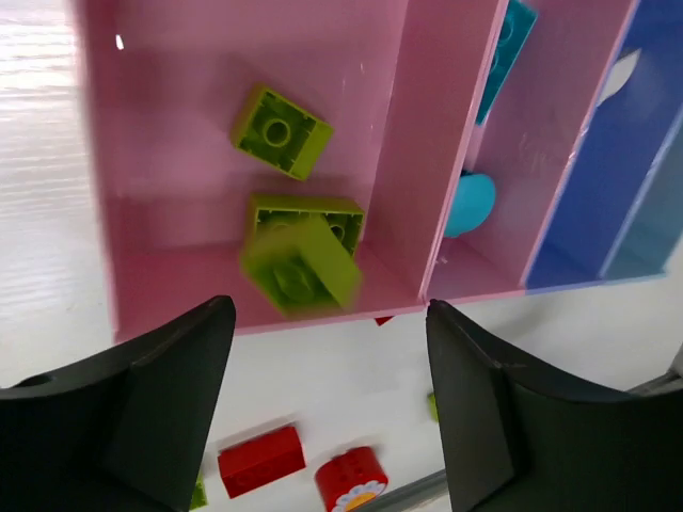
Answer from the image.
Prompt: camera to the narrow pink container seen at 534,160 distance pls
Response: 239 mm

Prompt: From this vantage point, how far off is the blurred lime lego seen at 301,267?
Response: 207 mm

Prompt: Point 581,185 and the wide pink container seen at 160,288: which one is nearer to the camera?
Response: the wide pink container seen at 160,288

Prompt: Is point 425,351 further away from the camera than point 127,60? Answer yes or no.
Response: yes

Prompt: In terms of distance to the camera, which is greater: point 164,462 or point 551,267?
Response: point 551,267

